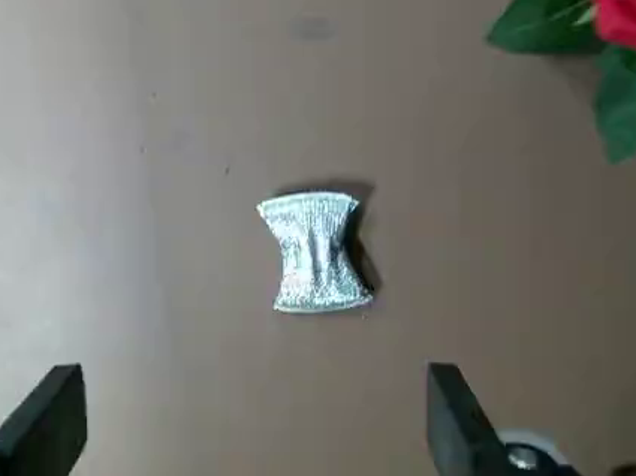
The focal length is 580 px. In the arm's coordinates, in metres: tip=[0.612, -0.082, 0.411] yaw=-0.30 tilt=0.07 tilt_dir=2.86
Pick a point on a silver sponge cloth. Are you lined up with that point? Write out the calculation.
Silver sponge cloth: pixel (309, 220)
Where the gripper would land: (316, 174)
Error right in the image ~ -0.006 m
Error up in the image ~ -0.041 m
Image right, in the arm's axes = (cos(yaw), sin(yaw)) = (cos(-0.30), sin(-0.30)) = (0.955, -0.296)
Image up, in the arm's axes = (-sin(yaw), cos(yaw)) = (0.296, 0.955)
Move = error right * image right + error up * image up = -0.006 * (0.955, -0.296) + (-0.041) * (0.296, 0.955) = (-0.018, -0.037) m
Target = tip + move = (0.612, -0.082) + (-0.018, -0.037) = (0.594, -0.119) m
Distance to move = sqrt((-0.018)**2 + (-0.037)**2) = 0.041 m
Lined up (within 0.02 m)? 0.041 >= 0.02, so no
